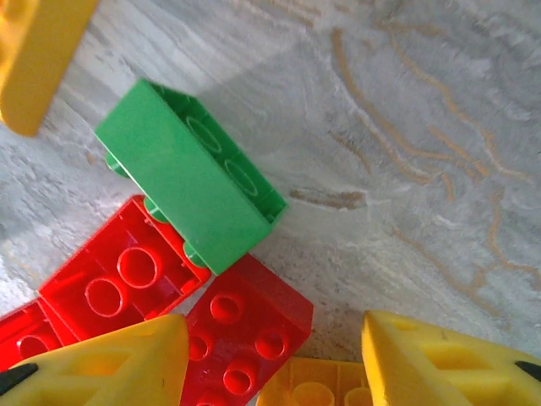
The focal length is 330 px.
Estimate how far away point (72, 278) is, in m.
0.105
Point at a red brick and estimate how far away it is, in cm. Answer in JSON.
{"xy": [244, 333], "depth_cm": 9.9}
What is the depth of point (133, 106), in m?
0.079
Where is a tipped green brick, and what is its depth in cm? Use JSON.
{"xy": [190, 173], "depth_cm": 7.9}
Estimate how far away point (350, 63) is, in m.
0.098
